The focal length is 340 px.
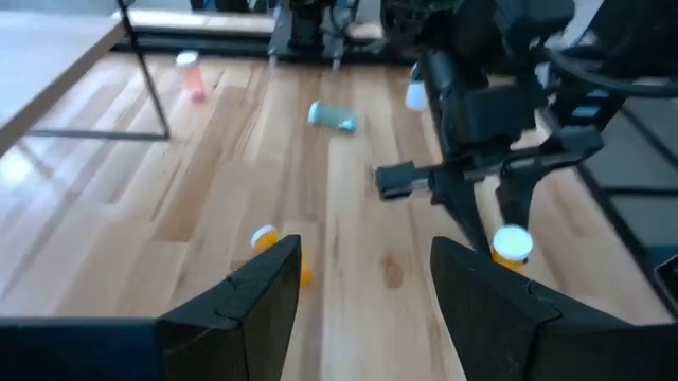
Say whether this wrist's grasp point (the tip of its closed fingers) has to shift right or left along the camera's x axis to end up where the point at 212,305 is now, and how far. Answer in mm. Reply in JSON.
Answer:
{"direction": "left", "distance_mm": 34}

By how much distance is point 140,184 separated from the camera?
0.377 meters

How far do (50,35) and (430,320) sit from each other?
409 mm

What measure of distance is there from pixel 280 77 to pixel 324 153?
0.636 ft

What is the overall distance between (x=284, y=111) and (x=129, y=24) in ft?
0.669

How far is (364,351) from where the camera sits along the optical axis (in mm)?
269

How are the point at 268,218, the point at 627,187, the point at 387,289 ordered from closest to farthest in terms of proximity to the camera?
1. the point at 387,289
2. the point at 268,218
3. the point at 627,187

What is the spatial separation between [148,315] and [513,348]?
0.965 feet

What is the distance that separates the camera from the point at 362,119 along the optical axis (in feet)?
1.581

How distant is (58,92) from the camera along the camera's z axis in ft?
0.832

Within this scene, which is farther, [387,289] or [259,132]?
[259,132]

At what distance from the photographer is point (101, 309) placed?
0.280 meters

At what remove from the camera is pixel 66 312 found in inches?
10.87

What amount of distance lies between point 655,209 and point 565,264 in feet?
5.780

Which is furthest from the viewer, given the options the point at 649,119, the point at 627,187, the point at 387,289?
the point at 649,119

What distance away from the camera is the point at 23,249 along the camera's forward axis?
314mm

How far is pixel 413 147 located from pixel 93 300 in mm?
373

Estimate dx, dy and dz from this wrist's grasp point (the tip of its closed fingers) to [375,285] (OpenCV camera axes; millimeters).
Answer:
(21, 64, 200)

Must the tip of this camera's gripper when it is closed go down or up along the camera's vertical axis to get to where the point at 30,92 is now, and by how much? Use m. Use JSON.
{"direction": "up", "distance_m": 0.089}

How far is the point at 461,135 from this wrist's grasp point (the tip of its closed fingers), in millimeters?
164

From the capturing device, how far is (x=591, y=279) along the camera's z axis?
0.324m

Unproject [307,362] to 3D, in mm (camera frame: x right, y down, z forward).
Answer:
(-26, 130, 261)

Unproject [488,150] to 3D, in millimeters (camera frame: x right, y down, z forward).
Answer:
(108, -31, 250)

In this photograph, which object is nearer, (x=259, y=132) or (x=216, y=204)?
(x=216, y=204)

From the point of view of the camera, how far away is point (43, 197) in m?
0.356

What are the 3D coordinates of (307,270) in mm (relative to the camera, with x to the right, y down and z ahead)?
(-30, 69, 308)
